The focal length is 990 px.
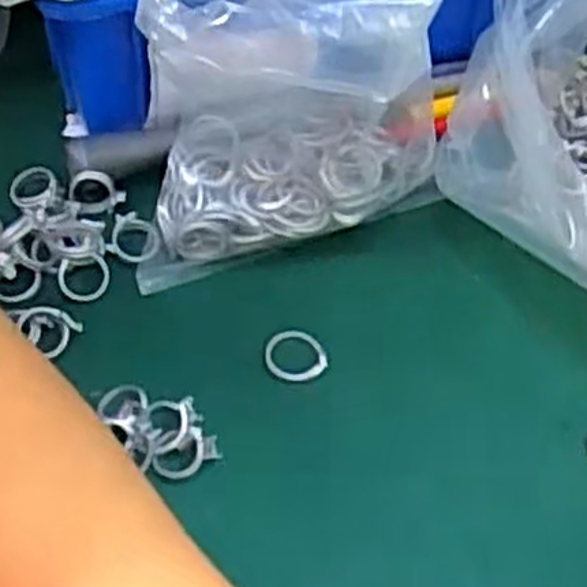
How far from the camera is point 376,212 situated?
414 mm

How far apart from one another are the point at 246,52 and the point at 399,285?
114mm

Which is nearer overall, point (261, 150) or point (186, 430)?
point (186, 430)

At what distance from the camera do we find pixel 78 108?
0.441 metres

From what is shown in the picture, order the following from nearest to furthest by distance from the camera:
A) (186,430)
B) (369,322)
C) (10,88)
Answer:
(186,430)
(369,322)
(10,88)

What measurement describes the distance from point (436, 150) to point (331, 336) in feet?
0.302

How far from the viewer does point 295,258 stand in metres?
0.401

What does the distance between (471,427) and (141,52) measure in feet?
0.645

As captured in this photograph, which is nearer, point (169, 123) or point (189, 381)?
point (189, 381)

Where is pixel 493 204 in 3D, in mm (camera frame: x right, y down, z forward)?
(79, -36, 390)

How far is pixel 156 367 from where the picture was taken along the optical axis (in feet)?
1.208

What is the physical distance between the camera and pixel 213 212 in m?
0.386

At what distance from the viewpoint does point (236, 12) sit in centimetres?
33.1

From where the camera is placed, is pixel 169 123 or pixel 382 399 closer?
pixel 382 399

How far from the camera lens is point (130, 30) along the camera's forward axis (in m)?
0.383

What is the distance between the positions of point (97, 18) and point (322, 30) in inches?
3.78

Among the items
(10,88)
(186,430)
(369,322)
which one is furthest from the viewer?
(10,88)

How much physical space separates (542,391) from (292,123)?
0.476 ft

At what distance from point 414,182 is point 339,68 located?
0.273 ft

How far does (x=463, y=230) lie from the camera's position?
0.418 meters

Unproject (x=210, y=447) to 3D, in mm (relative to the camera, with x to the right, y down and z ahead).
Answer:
(-28, 52, 343)

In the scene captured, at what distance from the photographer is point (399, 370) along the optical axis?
37.7cm

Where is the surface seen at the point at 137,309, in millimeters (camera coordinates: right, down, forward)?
(-61, 6, 388)
